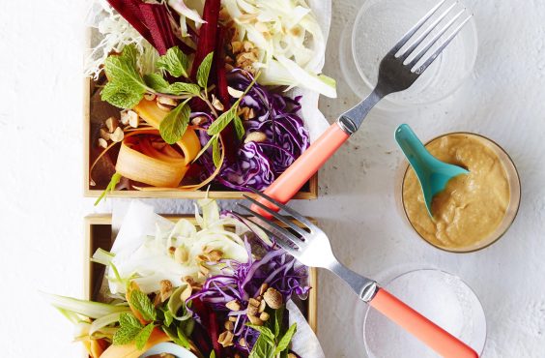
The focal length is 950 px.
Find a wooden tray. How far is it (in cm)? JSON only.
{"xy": [91, 153], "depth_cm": 62.9}
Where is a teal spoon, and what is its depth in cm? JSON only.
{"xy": [425, 164], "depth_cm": 66.9}
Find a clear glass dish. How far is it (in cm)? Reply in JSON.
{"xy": [508, 211], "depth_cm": 67.7}
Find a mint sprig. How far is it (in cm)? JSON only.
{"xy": [124, 79], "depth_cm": 61.5}
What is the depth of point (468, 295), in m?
0.69
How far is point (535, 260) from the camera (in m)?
0.72
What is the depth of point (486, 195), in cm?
67.3
